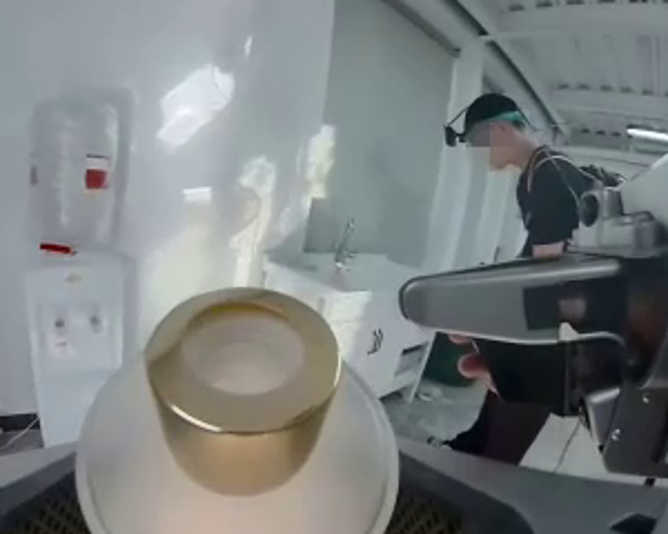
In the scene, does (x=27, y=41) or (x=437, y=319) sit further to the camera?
(x=27, y=41)

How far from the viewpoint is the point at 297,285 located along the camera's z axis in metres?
1.448

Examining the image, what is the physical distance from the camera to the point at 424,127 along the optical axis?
257.1 cm

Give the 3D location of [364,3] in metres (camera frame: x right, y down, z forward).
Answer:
(0.281, -1.625, 1.847)

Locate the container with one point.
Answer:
[237,459]

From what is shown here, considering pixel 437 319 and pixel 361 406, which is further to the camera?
pixel 437 319

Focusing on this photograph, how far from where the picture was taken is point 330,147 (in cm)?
188.6

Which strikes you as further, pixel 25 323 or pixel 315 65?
pixel 315 65

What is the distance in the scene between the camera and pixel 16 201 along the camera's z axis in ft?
2.567

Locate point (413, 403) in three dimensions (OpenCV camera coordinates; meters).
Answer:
(0.520, 0.844, 2.085)

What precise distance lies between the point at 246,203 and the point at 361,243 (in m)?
1.030

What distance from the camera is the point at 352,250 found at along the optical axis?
2.248m

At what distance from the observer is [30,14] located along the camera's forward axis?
0.649 meters

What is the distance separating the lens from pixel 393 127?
2.284m

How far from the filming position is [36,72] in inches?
28.62

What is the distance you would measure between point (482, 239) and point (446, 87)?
62.46 inches

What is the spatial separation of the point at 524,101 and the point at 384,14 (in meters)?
2.592

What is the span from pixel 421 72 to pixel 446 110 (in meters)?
0.463
